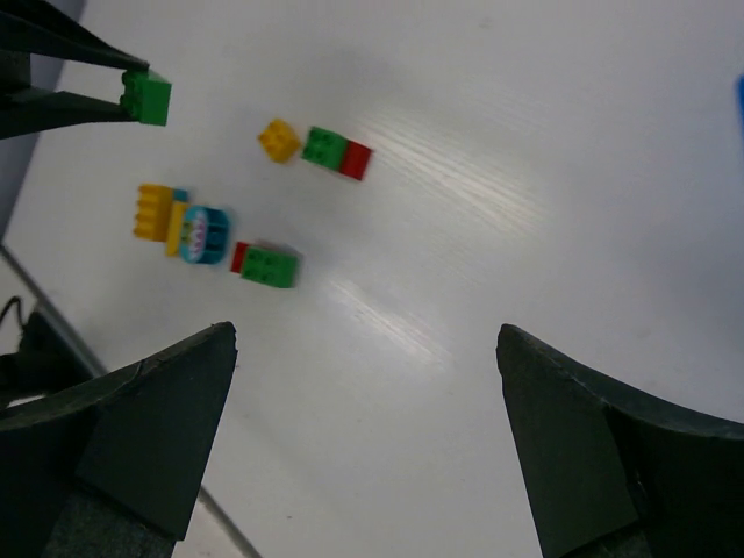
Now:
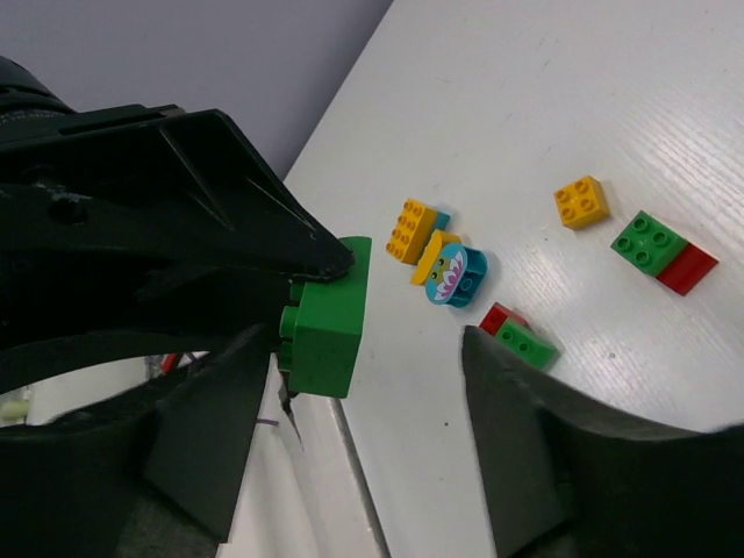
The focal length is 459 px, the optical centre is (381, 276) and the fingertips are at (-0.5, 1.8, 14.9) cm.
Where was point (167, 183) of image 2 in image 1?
out of view
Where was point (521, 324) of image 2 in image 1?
[261, 248]
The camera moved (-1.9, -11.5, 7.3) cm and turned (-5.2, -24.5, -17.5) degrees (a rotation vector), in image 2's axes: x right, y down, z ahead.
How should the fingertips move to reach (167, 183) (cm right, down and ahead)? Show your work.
Same point in image 1: out of view, so can't triangulate
Depth: about 15.3 cm
Right of the camera = (x - centre x) * depth / focal length = (167 - 381) * 15.3 / 459 = -7.1 cm
Down from the camera = (y - centre y) * depth / focal length = (183 - 276) * 15.3 / 459 = -3.1 cm
Offset = (right, down, depth) - fingertips = (-7.1, -3.1, 15.3) - (-0.5, 1.8, 14.9) = (-6.6, -4.9, 0.4) cm
Between the fingers? no
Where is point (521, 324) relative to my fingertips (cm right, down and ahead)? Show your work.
Same point in image 1: (261, 248)
Lens distortion: small
With the camera's turn undone = (261, 248) rotated by (5.2, 24.5, 17.5) degrees = (478, 202)
Disparity in y = 202 - 324 = -122 px
Pixels from centre = 202 - 276 = -74 px
Depth = (focal length * move down - pixels from centre * move ahead) / disparity = (459 * (-11.5) - (-74) * 7.3) / (-122) = (-5278.5 - (-540.2)) / (-122) = -4738.3 / (-122) = 38.8 cm
Right of the camera = (x - centre x) * depth / focal length = (521 - 381) * 38.8 / 459 = 11.8 cm
Down from the camera = (y - centre y) * depth / focal length = (324 - 276) * 38.8 / 459 = 4.1 cm
Offset = (right, down, depth) - fingertips = (11.8, 4.1, 38.8) - (-0.5, 1.8, 14.9) = (12.3, 2.3, 23.9) cm
Between the fingers? no
